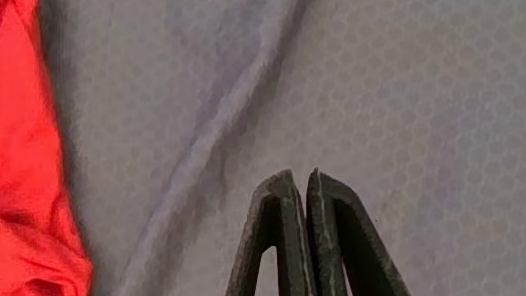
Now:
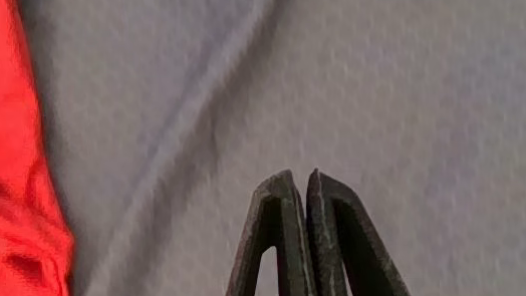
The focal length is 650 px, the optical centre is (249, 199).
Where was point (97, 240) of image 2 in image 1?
[115, 267]
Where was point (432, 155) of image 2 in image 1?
[421, 188]
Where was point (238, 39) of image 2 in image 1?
[245, 84]
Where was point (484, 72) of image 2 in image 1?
[468, 114]
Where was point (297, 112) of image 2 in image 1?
[299, 150]
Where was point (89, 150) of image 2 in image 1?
[107, 183]
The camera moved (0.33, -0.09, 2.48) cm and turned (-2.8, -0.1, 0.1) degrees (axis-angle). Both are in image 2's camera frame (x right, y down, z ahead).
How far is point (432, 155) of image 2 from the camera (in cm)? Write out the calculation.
Match in image 1: (421, 188)
Lens distortion: small
With the camera's turn undone = (421, 188) rotated by (2.8, 0.1, -0.1) degrees = (423, 156)
Shift in x = 423 - 432 = -9 px, too small to triangulate
Depth ≈ 25.7 cm
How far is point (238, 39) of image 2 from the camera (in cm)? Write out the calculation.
Match in image 1: (245, 84)
Lens distortion: small
With the camera's turn undone = (245, 84) rotated by (2.8, 0.1, -0.1) degrees = (246, 51)
Shift in y = 51 - 39 = 12 px
Pixels from centre = 51 - 199 = -148 px
Depth = (focal length · move down - pixels from centre · move ahead) / shift = (650 · (-0.09) - (-148) · 2.48) / 12 = (-58.5 - (-367.04)) / 12 = 308.54 / 12 = 25.7 cm
